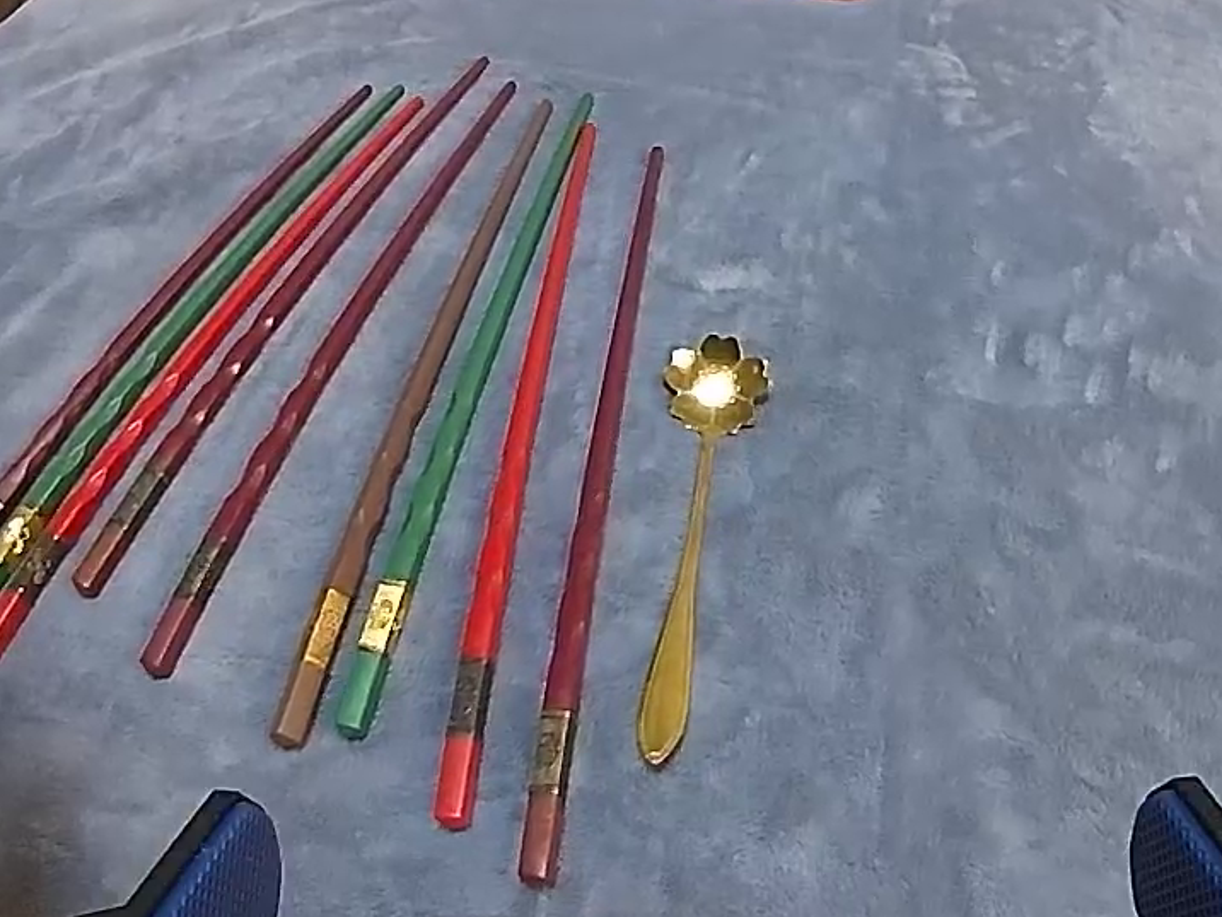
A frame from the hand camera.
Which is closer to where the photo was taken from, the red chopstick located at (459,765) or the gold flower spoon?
the red chopstick
